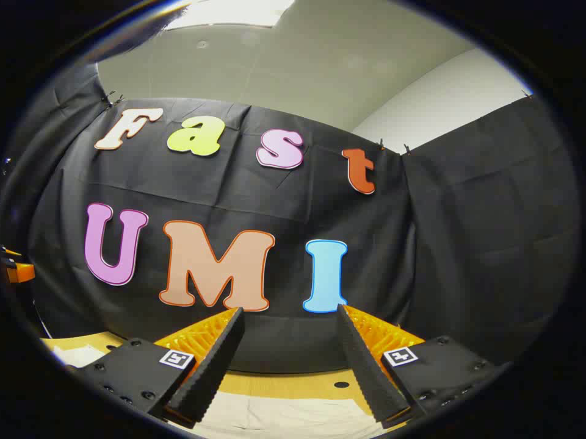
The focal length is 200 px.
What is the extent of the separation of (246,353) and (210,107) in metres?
1.197

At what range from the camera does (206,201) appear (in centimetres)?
59.1

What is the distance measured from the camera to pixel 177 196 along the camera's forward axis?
1.845ft

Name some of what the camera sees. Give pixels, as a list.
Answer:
- wall [478, 231]
- tabletop [289, 383]
- trousers [284, 417]

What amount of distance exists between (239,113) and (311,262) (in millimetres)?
835

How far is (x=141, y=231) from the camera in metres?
0.491

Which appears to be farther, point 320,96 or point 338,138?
point 320,96

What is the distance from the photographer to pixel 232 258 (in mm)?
568

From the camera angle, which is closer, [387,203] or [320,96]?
[387,203]

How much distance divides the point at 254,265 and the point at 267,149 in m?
0.514

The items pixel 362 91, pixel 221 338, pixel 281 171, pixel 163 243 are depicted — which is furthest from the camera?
pixel 362 91

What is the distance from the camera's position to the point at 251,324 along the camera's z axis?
527 millimetres

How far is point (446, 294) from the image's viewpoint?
0.587m

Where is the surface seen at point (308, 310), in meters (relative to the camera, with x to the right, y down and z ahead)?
(0.054, 0.347, 0.588)

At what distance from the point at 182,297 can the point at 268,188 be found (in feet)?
1.680

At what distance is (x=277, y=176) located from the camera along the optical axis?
2.324ft

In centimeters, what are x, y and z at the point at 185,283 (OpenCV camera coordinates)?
(-33.1, 22.1, 50.4)

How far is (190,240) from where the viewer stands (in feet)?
1.774
